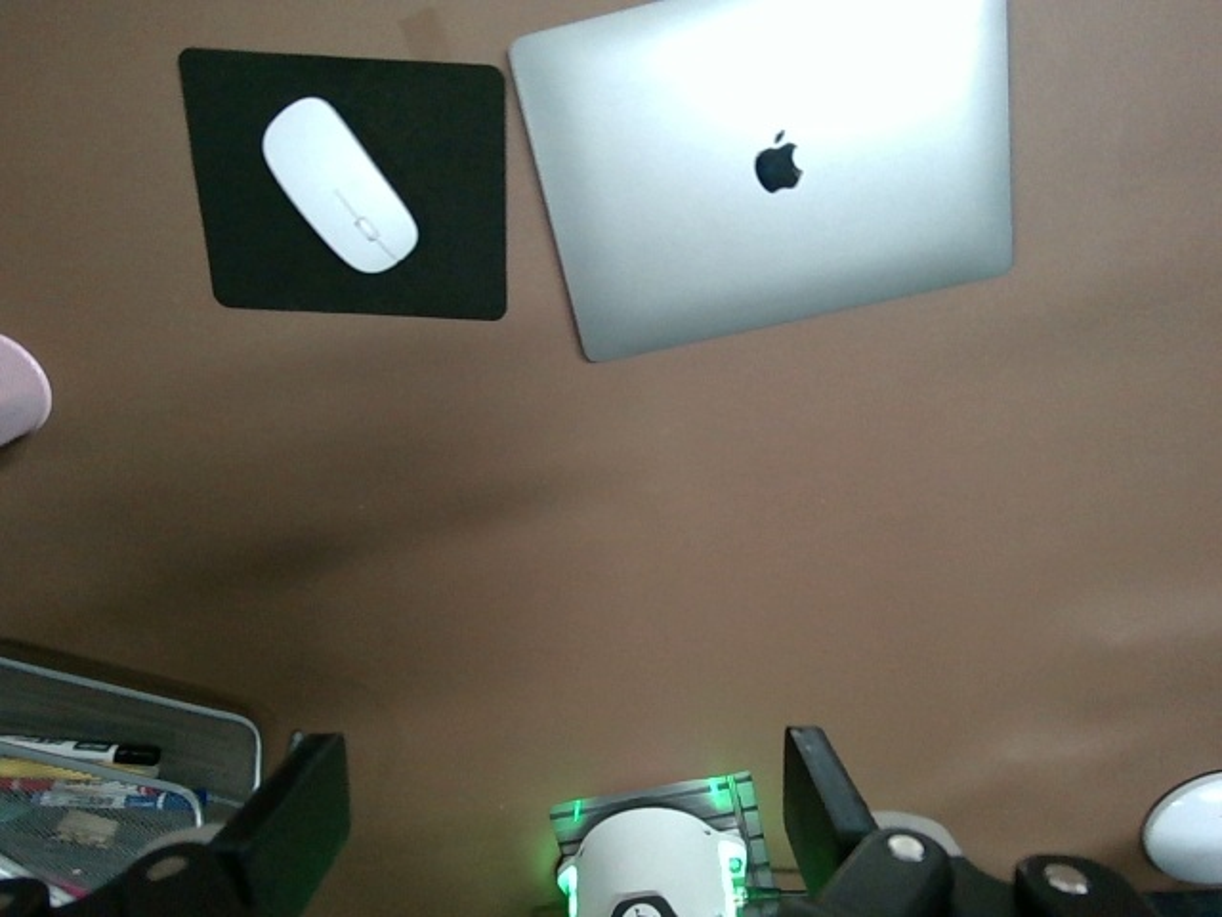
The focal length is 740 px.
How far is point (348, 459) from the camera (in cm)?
56.4
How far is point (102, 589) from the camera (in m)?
0.607
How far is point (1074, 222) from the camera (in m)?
0.499
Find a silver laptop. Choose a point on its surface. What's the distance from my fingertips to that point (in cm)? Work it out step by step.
Where the fingertips would meet: at (570, 746), depth ≈ 16.4 cm
Silver laptop: at (757, 163), depth ≈ 48.0 cm
Forward = object depth − fingertip depth = 48.0 − 16.4 = 31.6 cm
Right of the fingertips ≈ 10.2 cm
Down from the fingertips ≈ -26.0 cm
Straight-line distance = √(forward² + right² + down²) = √(31.6² + 10.2² + (-26.0)²) = 42.2 cm
